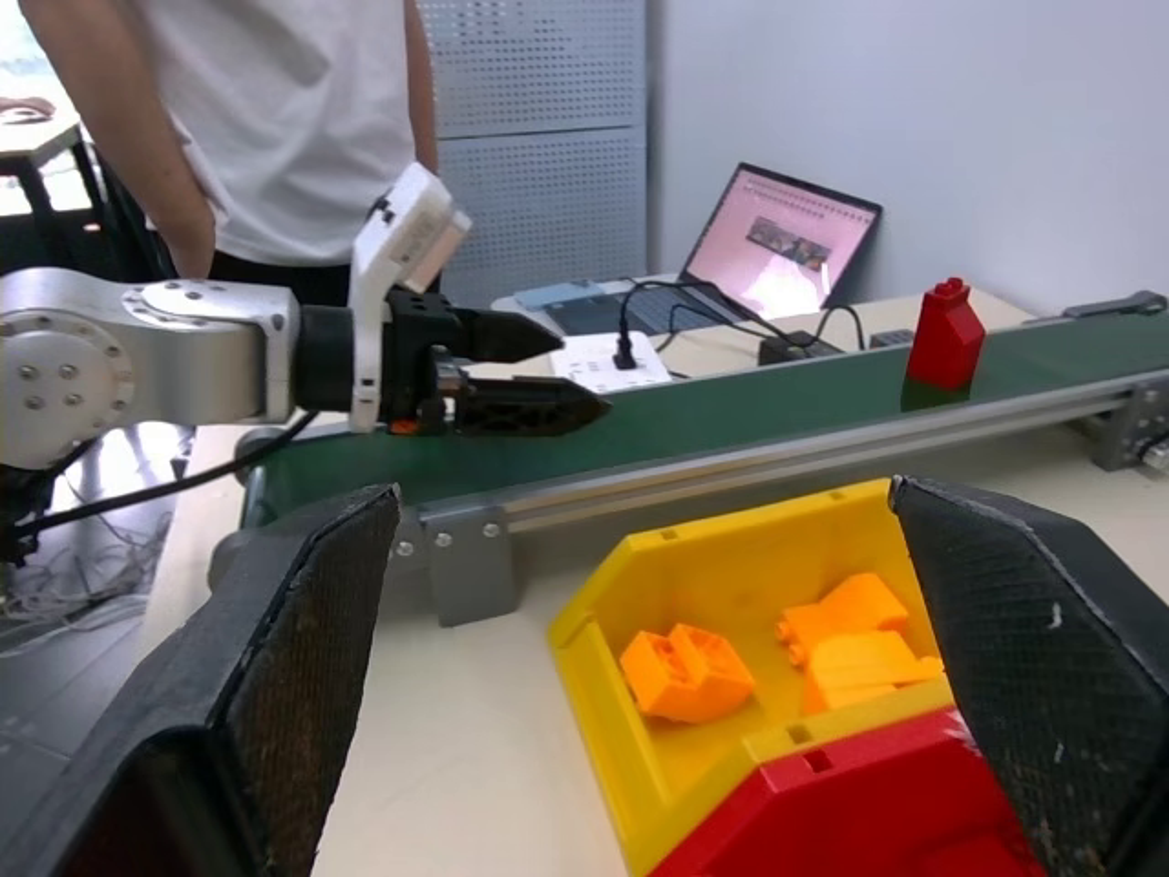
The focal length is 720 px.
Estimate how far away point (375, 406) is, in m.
0.336
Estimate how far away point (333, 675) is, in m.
0.075
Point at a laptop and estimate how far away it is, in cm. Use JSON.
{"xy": [779, 236], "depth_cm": 110.6}
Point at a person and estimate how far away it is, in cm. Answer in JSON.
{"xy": [274, 121], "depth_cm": 86.4}
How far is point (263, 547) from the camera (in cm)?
7.5
